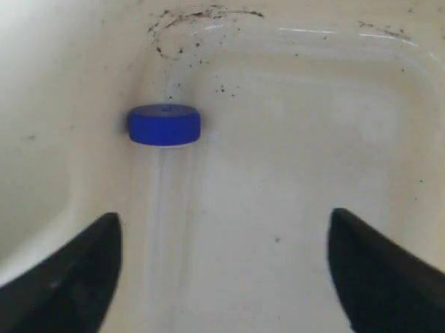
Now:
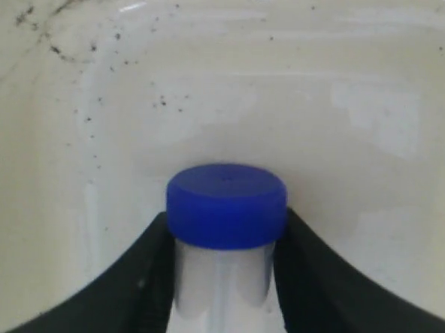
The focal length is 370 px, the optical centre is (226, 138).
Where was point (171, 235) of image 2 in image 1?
on the gripper
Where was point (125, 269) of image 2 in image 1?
on the gripper
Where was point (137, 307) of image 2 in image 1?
on the gripper
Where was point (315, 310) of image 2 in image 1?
on the gripper
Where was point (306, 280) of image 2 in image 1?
on the gripper
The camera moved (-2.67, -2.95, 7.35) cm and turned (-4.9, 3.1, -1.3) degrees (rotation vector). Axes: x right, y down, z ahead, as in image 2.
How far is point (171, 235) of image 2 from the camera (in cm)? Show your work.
In image 1: it moves with the camera, so can't triangulate
Estimated depth ≈ 10.0 cm
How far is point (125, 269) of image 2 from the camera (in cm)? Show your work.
In image 1: it moves with the camera, so can't triangulate
Estimated depth ≈ 8.2 cm
